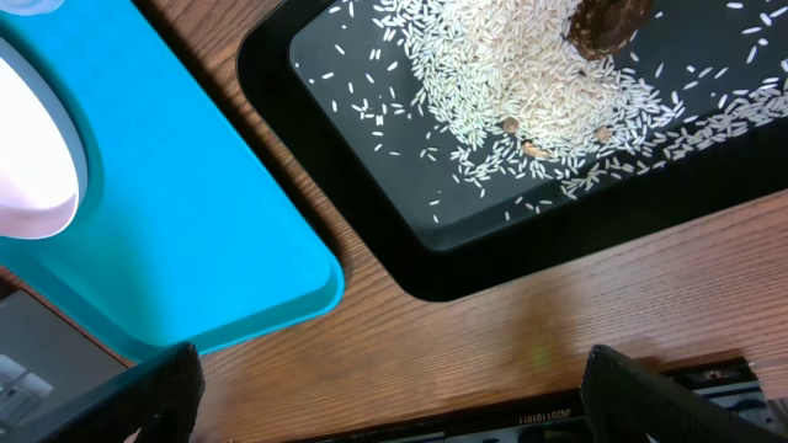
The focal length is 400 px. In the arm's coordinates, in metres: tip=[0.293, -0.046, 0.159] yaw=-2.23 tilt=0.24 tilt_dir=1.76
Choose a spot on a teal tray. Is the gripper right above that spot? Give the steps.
Teal tray: pixel (190, 260)
Where the gripper would land: (438, 118)
Gap right in the picture ≈ -0.199 m
Gap up in the picture ≈ -0.137 m
Picture right, in the arm's axes = (cos(yaw), sin(yaw)) = (cos(-2.23), sin(-2.23)) = (-0.612, -0.790)
Picture up, in the arm's axes = (-sin(yaw), cos(yaw)) = (0.790, -0.612)
Move = gap right × picture right + gap up × picture up = -0.199 × (-0.612, -0.790) + (-0.137) × (0.790, -0.612) = (0.014, 0.241) m
New position = tip + move = (0.293, -0.046) + (0.014, 0.241) = (0.307, 0.195) m
Distance to move = √(0.014² + 0.241²) = 0.241 m
Lined up (within 0.02 m)? 0.241 ≥ 0.02, so no
